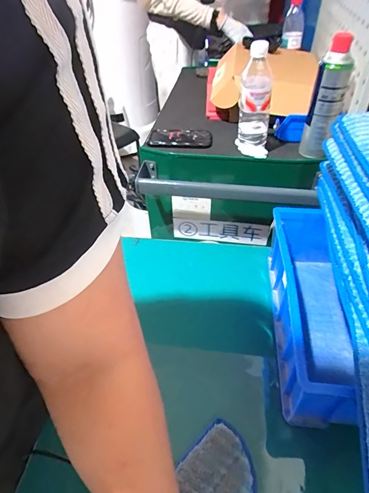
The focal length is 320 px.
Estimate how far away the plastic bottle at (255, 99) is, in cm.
68.5
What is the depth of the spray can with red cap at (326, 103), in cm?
65.6
